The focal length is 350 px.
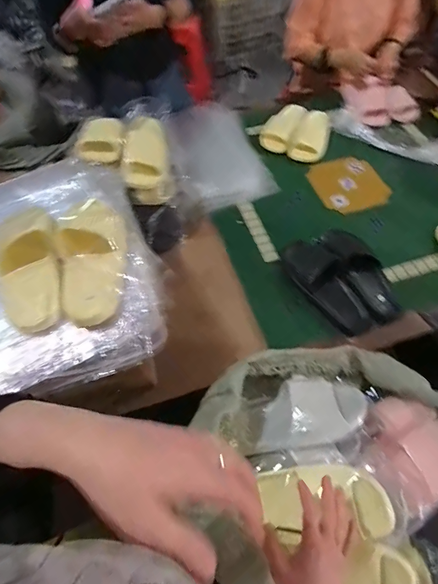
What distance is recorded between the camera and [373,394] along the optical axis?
0.820m

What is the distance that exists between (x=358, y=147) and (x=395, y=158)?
0.434 ft

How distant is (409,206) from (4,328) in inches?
48.63

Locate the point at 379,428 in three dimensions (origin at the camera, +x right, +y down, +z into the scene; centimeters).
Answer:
(33.0, 28.1, 71.9)

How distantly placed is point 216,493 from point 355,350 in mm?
585

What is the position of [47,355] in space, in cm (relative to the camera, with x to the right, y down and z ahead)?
(-27.2, 10.0, 55.3)

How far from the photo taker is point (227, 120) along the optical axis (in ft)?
3.844

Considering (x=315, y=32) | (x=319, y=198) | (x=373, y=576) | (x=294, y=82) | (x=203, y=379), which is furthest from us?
(x=294, y=82)

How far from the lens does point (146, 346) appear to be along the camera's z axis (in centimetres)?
54.6

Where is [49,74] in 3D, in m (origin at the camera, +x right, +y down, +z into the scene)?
(-0.890, -1.141, 1.833)

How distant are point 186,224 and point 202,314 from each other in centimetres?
30.7

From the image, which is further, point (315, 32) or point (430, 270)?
point (315, 32)

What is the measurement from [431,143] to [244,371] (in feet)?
3.556

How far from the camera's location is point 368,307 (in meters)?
0.868

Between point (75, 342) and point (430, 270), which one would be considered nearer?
point (75, 342)

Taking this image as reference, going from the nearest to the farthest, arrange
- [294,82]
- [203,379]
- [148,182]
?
[203,379]
[148,182]
[294,82]

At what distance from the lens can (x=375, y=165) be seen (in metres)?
1.225

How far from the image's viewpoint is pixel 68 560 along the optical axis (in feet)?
1.113

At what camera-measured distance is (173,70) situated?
149.4 cm

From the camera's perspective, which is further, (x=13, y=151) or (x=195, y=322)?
(x=13, y=151)

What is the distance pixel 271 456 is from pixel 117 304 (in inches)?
15.53

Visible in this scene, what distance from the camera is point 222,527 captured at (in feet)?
1.762

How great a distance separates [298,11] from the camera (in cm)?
135.2
